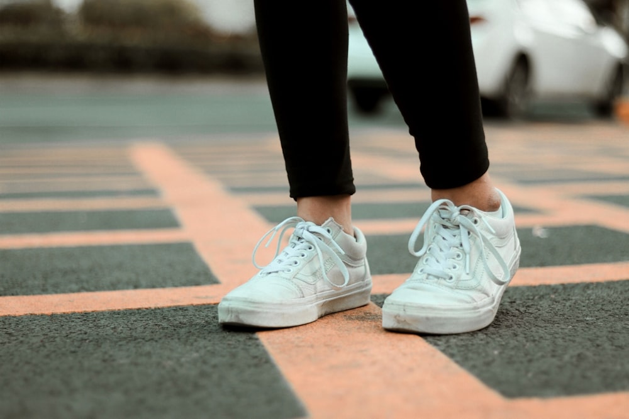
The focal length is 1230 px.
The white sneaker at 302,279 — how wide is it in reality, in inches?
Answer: 4.5
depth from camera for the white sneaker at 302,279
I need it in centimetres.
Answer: 139.0
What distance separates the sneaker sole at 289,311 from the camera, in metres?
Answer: 1.352
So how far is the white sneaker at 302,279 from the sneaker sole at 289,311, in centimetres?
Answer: 5.3
